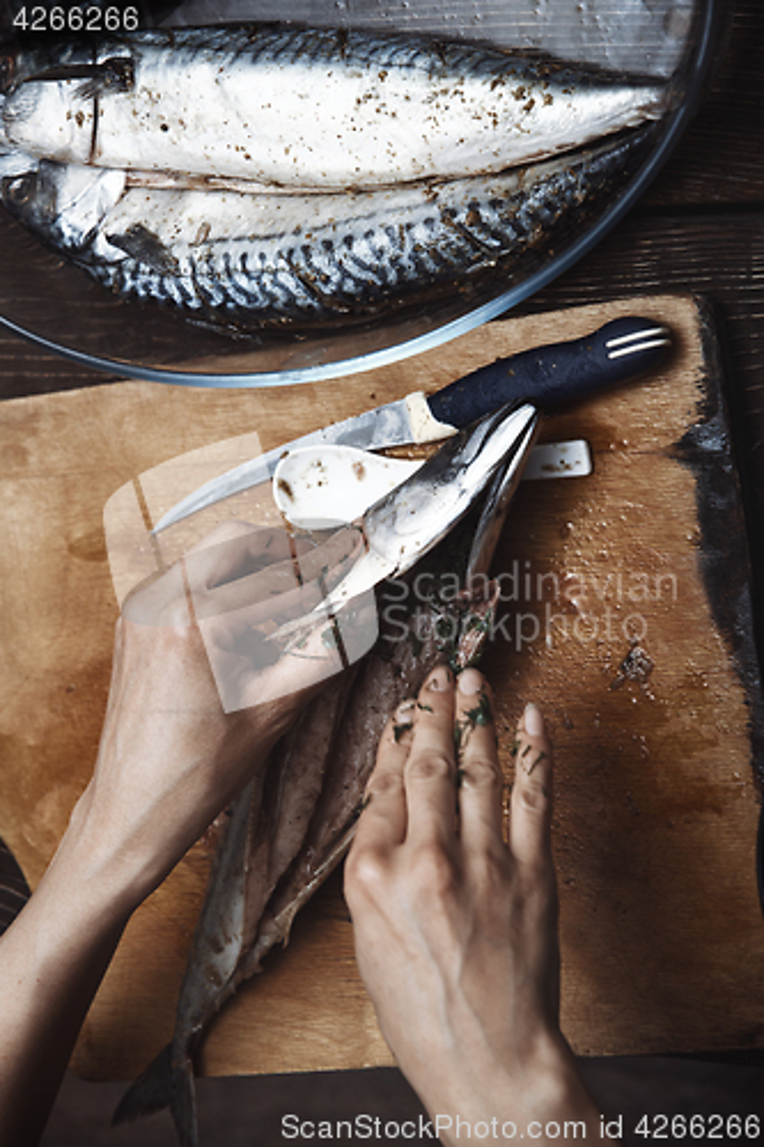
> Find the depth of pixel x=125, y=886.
35.5 centimeters
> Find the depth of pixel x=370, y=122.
29.7 centimeters
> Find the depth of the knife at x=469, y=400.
34.6 centimeters
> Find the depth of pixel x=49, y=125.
31.1 centimeters
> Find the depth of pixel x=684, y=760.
35.7 centimeters
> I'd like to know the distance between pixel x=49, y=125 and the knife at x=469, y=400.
19.3 centimeters
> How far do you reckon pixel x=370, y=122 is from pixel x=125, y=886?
32.3 centimeters
